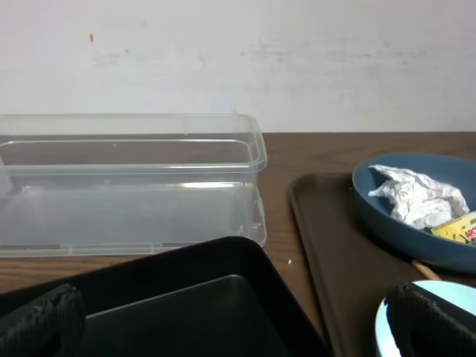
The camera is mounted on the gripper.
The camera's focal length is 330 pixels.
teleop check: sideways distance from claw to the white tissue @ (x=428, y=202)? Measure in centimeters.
21.5 centimeters to the right, roughly.

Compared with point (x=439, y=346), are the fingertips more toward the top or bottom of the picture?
The fingertips are nearer the top of the picture than point (x=439, y=346).

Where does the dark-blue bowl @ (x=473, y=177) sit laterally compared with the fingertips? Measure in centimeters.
Looks like 29.4 centimeters to the right.

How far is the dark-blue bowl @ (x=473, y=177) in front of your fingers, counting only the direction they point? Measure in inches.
That'd be 11.6 inches.

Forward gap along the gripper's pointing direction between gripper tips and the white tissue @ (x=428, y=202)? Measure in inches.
Close to 9.7 inches.

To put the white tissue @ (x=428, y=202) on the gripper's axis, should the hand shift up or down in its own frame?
Move the gripper down.

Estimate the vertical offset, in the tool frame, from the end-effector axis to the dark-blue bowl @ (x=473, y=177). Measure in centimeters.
You'd move 9.8 centimeters down.

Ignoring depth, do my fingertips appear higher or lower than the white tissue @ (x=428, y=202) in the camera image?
In the camera image, the fingertips appear lower than the white tissue @ (x=428, y=202).

